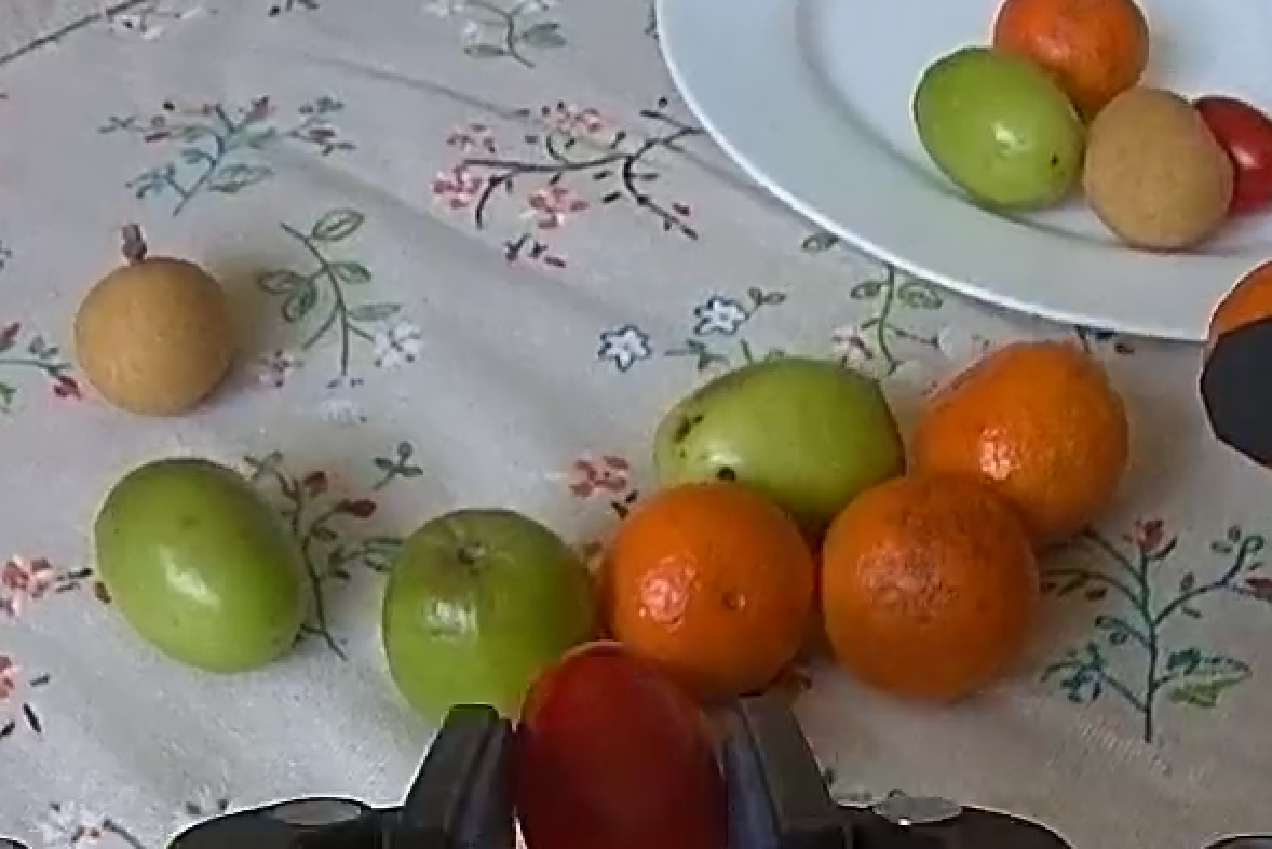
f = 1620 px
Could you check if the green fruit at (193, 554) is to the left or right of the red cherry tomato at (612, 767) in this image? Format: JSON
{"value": "left"}
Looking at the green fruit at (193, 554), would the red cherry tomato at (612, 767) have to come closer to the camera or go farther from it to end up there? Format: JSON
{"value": "farther"}
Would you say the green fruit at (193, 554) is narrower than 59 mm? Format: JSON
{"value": true}
